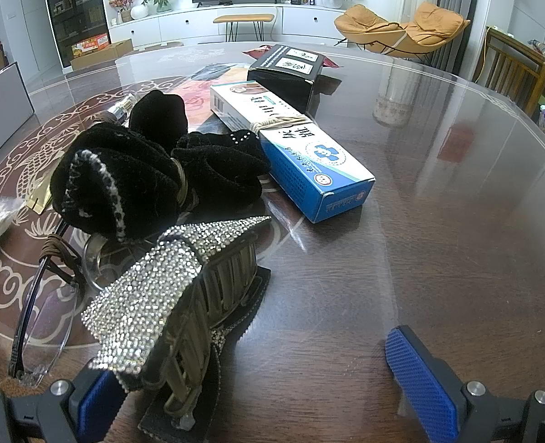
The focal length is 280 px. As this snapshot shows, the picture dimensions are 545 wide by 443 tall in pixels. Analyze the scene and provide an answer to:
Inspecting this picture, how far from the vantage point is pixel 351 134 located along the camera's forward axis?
21.9 centimetres

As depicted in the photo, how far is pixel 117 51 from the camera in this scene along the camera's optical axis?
2.167 m

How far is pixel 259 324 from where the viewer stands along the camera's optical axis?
11.6 cm

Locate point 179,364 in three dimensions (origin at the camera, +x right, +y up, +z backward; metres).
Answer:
(-0.028, -0.043, -0.073)

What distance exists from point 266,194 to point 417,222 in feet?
0.312

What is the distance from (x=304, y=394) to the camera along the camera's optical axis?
9.6cm

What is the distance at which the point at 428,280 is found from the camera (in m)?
0.131

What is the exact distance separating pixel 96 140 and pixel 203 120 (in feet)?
0.375

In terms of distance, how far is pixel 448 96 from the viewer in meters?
0.328

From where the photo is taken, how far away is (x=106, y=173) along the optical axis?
0.093m

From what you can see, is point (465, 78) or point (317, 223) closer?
point (317, 223)

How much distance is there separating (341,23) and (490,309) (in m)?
2.121

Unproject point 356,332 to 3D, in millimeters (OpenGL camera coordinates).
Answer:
(38, -48, -114)

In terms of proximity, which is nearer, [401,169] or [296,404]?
[296,404]

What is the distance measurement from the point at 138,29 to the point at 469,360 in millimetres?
3418

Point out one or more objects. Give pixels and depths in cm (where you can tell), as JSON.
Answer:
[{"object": "blue-and-white box", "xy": [298, 152], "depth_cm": 15.3}, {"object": "glass-topped table", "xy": [466, 231]}, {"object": "black box", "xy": [288, 71], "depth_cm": 21.8}]

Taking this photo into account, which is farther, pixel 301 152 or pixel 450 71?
pixel 450 71

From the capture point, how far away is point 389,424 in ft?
0.280
